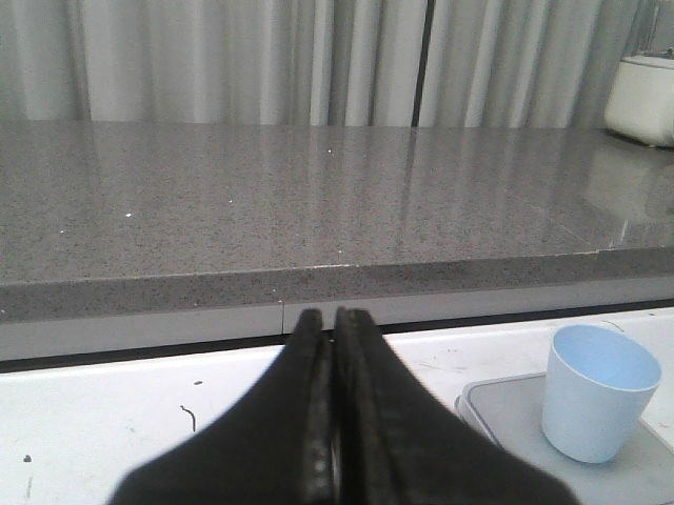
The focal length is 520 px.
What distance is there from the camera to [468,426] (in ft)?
0.237

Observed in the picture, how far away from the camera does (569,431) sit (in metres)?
0.389

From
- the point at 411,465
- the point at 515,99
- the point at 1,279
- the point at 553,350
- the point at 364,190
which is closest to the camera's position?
the point at 411,465

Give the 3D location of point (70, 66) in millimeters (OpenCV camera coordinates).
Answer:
(-526, -319, 1022)

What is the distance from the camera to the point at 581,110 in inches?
52.23

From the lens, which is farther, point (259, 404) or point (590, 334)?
point (590, 334)

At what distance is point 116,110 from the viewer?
1.044 meters

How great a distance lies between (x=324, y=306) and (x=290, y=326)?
1.76 inches

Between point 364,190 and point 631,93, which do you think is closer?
point 364,190

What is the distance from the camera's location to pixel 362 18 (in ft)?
3.587

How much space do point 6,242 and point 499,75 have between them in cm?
107.6

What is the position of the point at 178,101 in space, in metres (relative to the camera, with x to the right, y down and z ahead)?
(-0.336, -0.270, 1.095)

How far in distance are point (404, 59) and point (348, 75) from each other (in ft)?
0.428

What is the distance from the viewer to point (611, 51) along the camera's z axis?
1.276 metres

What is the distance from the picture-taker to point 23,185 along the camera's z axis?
696 millimetres

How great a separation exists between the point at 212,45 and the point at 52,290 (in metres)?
0.715

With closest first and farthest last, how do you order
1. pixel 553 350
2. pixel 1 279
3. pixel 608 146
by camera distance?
pixel 553 350 < pixel 1 279 < pixel 608 146

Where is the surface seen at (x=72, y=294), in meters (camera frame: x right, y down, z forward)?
(-0.248, 0.060, 0.485)

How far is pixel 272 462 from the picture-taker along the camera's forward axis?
0.063 m

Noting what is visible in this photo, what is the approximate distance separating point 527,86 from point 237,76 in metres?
0.681

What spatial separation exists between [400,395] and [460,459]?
1.9 cm

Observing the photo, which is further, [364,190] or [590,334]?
[364,190]

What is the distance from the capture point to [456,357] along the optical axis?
570 millimetres
